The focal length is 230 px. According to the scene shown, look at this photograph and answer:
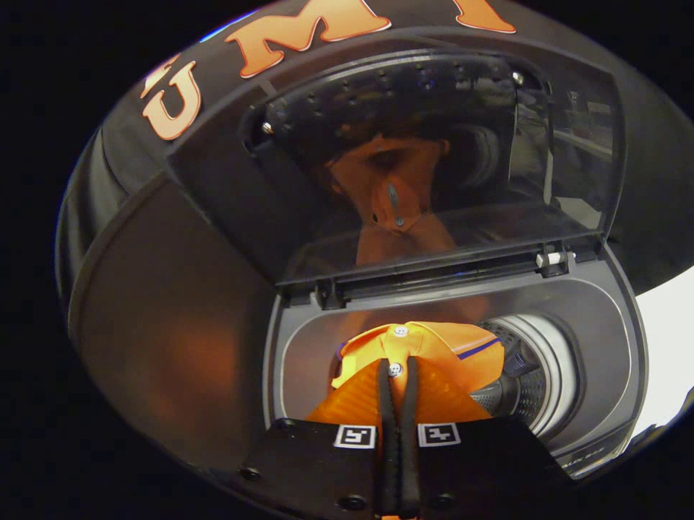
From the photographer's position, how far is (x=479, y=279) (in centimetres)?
19.7

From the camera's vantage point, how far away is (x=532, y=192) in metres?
0.130

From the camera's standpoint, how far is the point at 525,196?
0.443 ft

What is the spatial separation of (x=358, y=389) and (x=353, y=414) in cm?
2.2

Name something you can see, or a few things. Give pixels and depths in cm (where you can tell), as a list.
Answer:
- top-loading washing machine [601, 339]
- orange shirt [428, 347]
- perforated steel drum [543, 361]: 16.5 cm

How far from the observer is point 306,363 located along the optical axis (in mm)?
238

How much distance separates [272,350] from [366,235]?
175 mm

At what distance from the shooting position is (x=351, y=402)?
88 millimetres

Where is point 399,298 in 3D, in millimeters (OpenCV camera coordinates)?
(51, 44, 225)

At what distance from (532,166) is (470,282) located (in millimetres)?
137

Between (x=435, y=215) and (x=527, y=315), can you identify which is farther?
(x=527, y=315)

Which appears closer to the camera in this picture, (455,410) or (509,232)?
(455,410)

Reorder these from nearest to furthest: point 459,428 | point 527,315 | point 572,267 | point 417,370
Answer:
point 459,428, point 417,370, point 572,267, point 527,315

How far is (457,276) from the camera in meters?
0.208

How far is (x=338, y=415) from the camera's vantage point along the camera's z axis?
7.7 cm

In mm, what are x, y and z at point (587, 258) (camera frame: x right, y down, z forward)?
(243, -3, 142)

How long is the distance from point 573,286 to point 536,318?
0.246 ft

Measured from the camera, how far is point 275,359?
8.96 inches
